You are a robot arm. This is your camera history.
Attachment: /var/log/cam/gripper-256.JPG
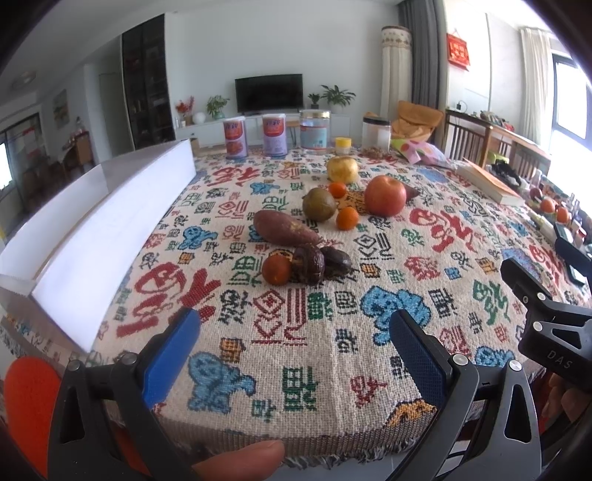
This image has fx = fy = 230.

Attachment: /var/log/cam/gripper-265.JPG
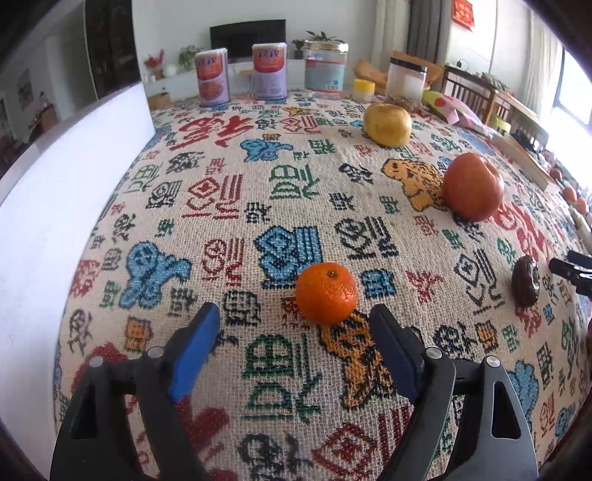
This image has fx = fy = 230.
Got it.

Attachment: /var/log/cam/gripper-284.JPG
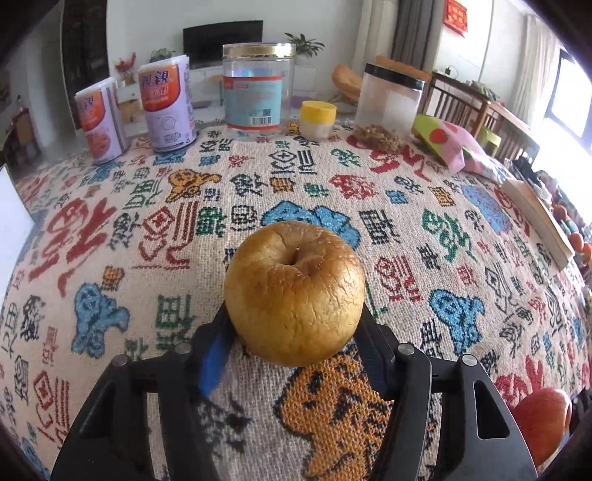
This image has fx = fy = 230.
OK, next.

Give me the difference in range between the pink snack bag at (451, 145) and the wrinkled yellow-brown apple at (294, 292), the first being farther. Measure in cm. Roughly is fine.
17 cm
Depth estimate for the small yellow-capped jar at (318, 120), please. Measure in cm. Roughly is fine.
26 cm
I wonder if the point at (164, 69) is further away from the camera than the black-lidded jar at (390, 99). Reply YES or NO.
NO
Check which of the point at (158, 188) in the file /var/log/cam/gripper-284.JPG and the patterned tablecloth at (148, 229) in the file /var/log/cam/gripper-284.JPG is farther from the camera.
the point at (158, 188) in the file /var/log/cam/gripper-284.JPG
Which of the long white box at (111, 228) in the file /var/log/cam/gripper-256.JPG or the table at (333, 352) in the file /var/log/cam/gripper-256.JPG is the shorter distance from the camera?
the table
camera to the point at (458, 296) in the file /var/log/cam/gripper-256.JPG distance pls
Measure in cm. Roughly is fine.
21 cm
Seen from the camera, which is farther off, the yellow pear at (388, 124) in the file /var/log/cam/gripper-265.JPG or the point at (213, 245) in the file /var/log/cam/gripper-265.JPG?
the yellow pear at (388, 124) in the file /var/log/cam/gripper-265.JPG
